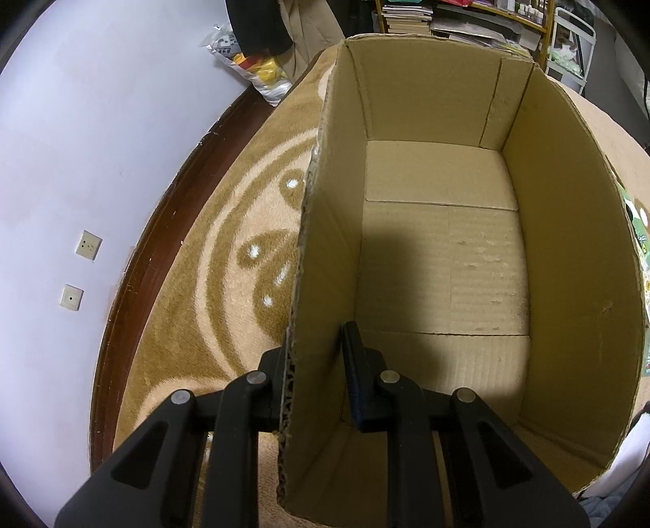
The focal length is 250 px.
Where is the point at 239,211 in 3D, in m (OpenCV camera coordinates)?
(-0.084, -0.055, 0.243)

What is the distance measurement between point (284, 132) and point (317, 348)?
0.870ft

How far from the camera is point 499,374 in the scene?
12.9 cm

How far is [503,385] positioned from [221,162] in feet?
3.685

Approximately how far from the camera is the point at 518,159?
146 millimetres

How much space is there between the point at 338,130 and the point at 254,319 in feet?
0.521

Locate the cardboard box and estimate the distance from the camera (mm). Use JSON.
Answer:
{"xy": [439, 244], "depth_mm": 169}

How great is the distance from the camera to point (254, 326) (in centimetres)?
20.1

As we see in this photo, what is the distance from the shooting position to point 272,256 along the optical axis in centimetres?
21.5

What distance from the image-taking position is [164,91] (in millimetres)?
612

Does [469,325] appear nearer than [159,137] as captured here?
Yes

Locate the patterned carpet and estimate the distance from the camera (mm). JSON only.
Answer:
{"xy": [228, 260], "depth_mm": 227}

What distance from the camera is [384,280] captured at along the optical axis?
0.171 m

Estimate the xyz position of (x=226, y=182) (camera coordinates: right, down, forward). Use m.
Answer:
(-0.111, -0.096, 0.267)

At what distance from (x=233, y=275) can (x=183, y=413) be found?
173 mm

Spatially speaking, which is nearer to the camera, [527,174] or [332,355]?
[332,355]

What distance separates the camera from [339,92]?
0.350 feet

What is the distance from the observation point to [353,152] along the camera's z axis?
5.59 inches

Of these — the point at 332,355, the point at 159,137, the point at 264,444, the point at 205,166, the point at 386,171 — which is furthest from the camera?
the point at 205,166
